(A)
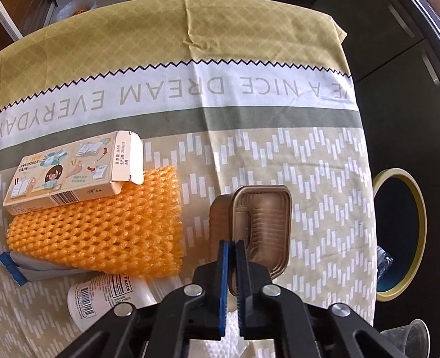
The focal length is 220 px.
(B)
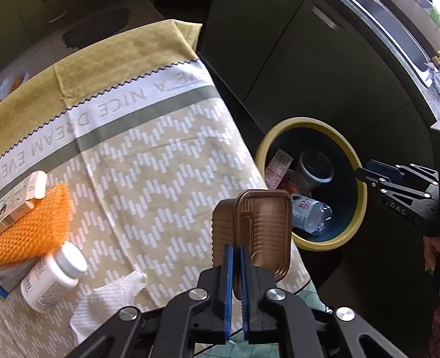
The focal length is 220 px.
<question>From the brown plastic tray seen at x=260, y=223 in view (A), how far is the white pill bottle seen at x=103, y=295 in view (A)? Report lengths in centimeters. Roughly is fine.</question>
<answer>12 centimeters</answer>
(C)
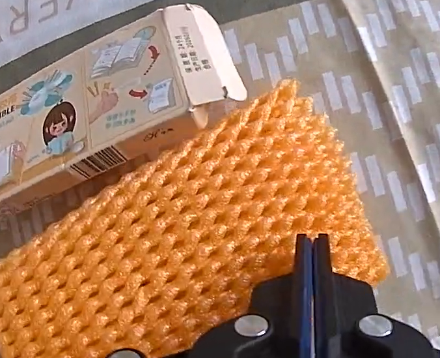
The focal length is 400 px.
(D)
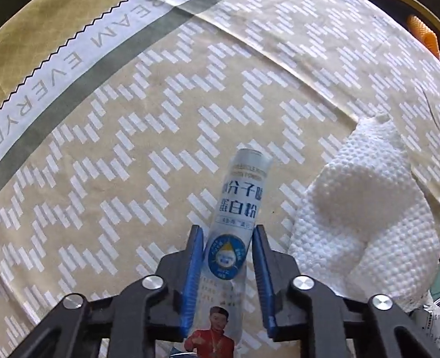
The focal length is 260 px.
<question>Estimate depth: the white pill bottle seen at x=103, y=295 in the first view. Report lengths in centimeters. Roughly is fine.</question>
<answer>11 centimeters</answer>
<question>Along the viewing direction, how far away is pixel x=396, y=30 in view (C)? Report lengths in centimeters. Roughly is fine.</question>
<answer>15 centimeters</answer>
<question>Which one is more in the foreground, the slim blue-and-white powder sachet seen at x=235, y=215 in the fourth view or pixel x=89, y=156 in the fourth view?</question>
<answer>the slim blue-and-white powder sachet seen at x=235, y=215 in the fourth view</answer>
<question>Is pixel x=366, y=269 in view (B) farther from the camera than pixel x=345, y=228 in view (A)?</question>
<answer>yes</answer>
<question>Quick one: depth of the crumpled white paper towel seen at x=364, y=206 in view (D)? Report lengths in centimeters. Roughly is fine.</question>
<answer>13 centimeters</answer>
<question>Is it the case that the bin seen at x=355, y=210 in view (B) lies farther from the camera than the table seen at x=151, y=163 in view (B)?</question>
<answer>yes</answer>
